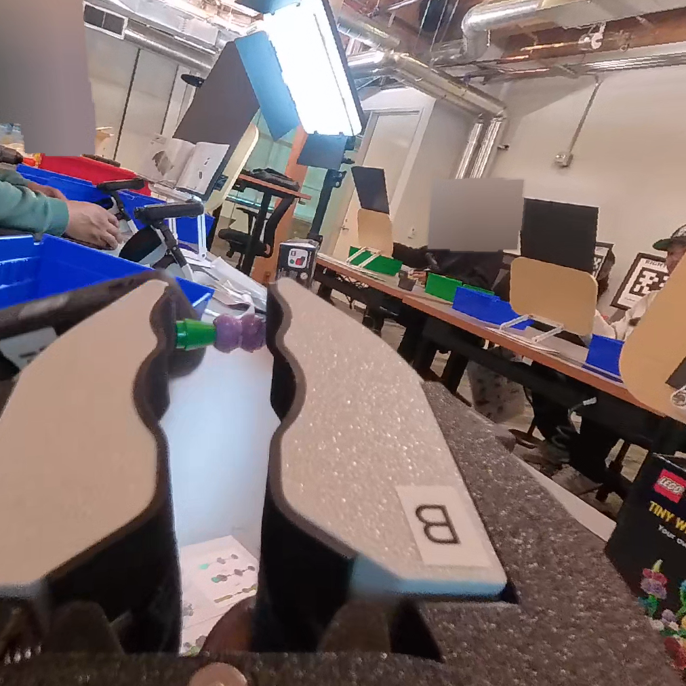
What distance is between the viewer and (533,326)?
2.498 metres

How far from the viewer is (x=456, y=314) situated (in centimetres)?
236.1

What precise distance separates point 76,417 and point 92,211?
1.102 metres

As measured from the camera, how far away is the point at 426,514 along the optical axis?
0.077 meters

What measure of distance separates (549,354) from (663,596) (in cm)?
166.1

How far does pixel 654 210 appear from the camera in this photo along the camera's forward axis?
16.596 ft

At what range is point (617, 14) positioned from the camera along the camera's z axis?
382.3cm

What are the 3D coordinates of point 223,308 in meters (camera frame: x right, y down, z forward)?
(-0.222, -0.062, 0.948)

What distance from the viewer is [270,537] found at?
78 mm

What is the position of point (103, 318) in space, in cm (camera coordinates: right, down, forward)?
(-4.9, -0.5, 10.2)

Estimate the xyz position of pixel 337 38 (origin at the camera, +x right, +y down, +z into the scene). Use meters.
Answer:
(-0.021, -0.567, 1.012)

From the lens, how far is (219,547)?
33.8cm

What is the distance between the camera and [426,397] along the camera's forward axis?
3.82 inches

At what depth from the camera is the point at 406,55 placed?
511.5 cm
